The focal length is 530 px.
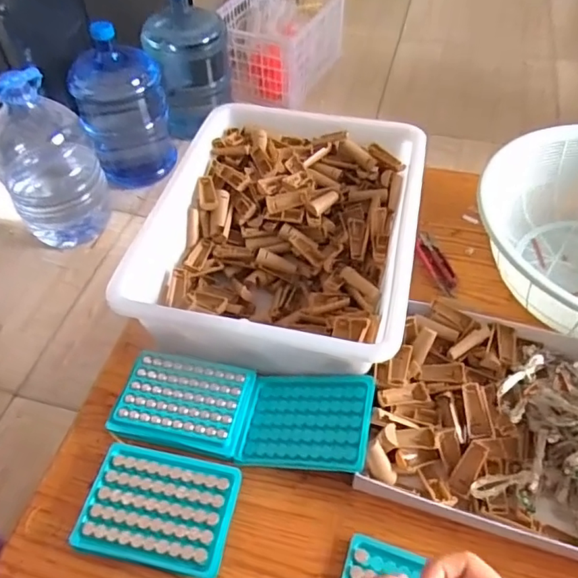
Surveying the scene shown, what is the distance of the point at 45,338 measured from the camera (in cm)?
127.4

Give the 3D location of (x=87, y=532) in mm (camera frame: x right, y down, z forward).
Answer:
(-178, 215, 465)

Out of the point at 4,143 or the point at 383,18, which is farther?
the point at 383,18

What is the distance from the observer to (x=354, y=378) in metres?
0.526

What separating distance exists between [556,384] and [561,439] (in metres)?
0.064

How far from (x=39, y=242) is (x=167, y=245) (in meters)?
1.023

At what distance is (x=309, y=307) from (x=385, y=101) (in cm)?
155.3

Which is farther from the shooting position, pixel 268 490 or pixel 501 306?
pixel 501 306

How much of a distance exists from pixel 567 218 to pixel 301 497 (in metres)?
0.525

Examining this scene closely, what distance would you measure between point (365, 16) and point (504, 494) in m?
2.380

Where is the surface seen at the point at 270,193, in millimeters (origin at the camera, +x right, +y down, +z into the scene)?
(-23, -117, 646)

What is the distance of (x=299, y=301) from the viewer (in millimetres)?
617

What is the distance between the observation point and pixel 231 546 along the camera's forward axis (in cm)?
47.4

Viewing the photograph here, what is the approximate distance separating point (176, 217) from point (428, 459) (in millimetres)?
385

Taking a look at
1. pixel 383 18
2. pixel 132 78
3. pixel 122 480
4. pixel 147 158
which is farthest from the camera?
pixel 383 18

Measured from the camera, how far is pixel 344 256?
2.081 ft

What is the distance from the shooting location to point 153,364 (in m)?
0.559

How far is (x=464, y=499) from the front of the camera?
18.93 inches

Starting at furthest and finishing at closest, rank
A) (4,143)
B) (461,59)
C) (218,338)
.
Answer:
(461,59) > (4,143) > (218,338)

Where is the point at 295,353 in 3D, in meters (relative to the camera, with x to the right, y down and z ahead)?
(0.006, 0.065, 0.533)

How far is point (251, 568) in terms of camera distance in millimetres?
463

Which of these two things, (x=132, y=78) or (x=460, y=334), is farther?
(x=132, y=78)

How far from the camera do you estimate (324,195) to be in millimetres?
656
